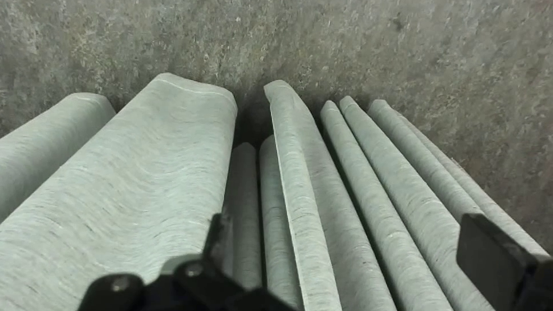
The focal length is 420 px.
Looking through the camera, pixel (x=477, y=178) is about 1.7 m away.
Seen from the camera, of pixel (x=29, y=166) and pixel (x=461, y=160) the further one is pixel (x=461, y=160).
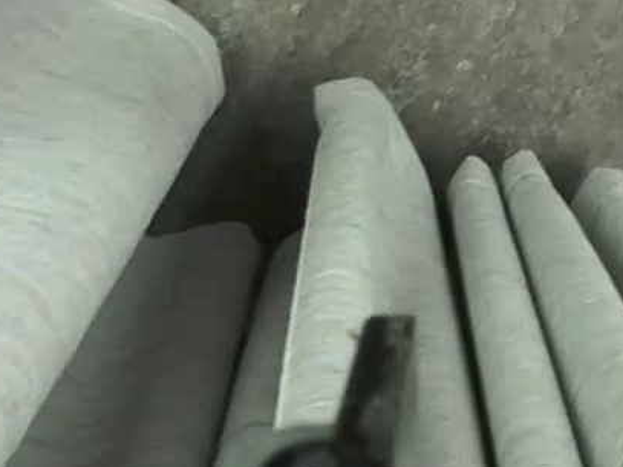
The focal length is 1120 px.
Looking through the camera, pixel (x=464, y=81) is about 1.4 m away.
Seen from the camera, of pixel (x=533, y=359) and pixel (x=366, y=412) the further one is pixel (x=533, y=359).
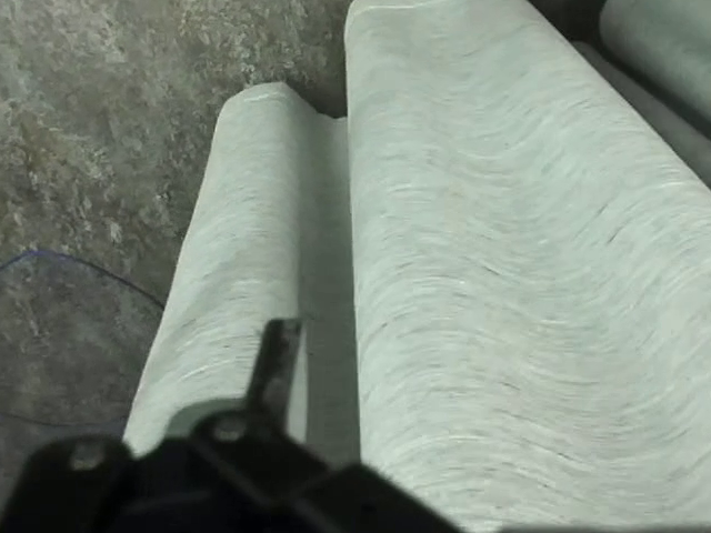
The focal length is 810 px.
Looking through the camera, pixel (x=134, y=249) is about 1.7 m away.
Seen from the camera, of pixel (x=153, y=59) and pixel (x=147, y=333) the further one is pixel (x=147, y=333).
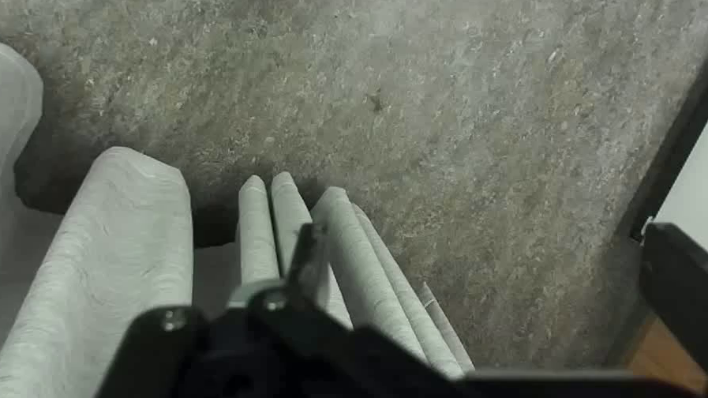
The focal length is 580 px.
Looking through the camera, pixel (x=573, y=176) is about 1.6 m away.
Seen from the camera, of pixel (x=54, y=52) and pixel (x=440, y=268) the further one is pixel (x=440, y=268).
